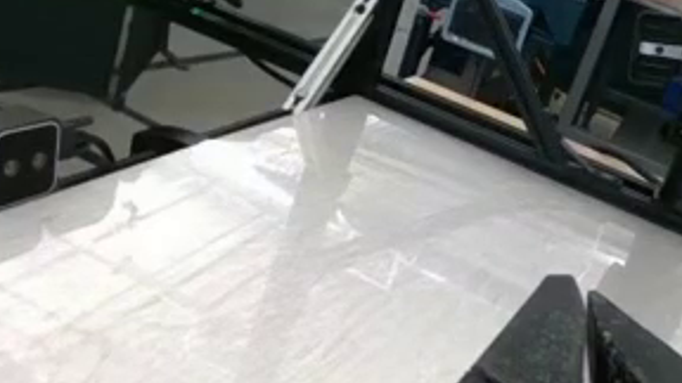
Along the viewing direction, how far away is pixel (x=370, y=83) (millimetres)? 785
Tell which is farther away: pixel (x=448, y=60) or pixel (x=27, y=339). pixel (x=448, y=60)
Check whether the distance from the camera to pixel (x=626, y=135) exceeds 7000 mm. No
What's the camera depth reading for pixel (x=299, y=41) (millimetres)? 849
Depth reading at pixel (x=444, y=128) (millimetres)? 758
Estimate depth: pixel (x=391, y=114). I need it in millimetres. 773
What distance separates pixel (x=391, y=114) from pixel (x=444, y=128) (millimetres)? 55
